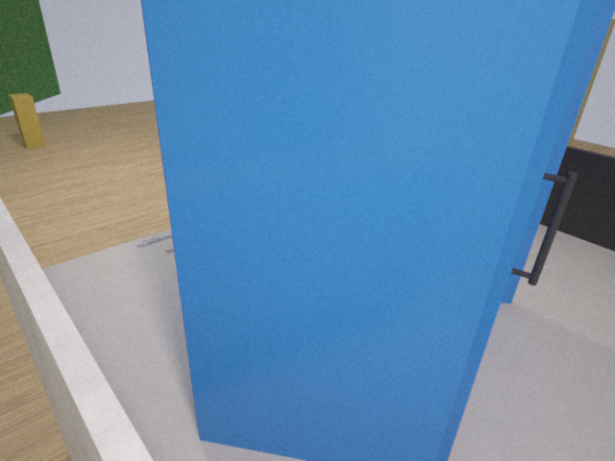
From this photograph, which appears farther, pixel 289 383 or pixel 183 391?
pixel 183 391

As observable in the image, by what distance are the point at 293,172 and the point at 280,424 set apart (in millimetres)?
351

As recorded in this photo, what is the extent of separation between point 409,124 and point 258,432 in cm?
44.6

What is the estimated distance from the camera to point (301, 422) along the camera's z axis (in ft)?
1.744

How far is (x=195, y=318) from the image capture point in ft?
1.565

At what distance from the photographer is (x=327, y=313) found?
0.441 m

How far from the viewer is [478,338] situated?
16.83 inches

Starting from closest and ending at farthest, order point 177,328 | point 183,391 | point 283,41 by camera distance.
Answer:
1. point 283,41
2. point 183,391
3. point 177,328

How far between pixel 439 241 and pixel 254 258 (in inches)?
7.15

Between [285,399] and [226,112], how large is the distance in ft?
1.154

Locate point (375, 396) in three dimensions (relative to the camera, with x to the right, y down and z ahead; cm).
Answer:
(7.9, 19.4, 48.7)

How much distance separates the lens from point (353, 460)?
55.0cm

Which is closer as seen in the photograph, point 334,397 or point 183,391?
point 334,397

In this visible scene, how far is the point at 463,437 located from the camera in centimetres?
60.9

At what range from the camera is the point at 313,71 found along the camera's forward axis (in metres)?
0.328

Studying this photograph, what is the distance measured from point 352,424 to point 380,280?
220 millimetres

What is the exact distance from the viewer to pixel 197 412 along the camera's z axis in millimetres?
559

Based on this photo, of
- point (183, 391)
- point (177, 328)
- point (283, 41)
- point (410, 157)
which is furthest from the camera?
point (177, 328)

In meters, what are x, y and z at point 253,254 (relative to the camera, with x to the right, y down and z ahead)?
(-0.055, 0.024, 0.421)

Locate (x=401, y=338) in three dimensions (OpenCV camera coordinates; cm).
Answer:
(9.9, 11.5, 44.0)

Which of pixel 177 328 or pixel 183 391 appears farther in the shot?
pixel 177 328

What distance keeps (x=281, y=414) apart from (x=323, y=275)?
0.744 feet

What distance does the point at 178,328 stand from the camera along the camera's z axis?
78.2cm
